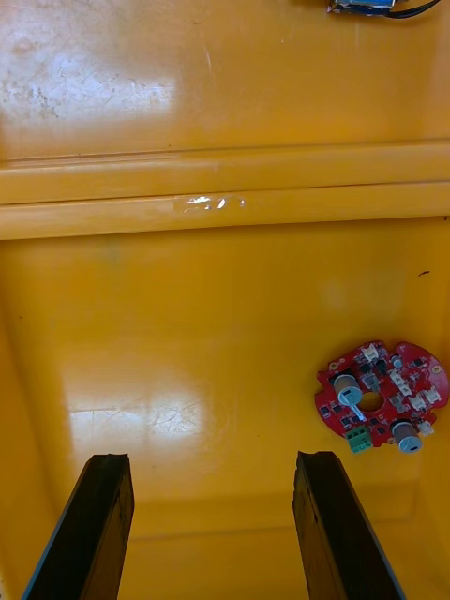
| estimated depth of the round red circuit board at 381,396 | 0.267 metres |
| depth at the spot at 56,191 | 0.159 metres |
| the spot at 307,185 observed depth | 0.160 metres |
| direct distance the round red circuit board at 381,396–the spot at 56,191 | 0.249 metres |
| which nearer the spot at 278,134 vs the spot at 348,198 | the spot at 348,198 |
| the spot at 59,439 range from camera | 0.276 metres |
| the spot at 133,316 depth from viewpoint | 0.246 metres |
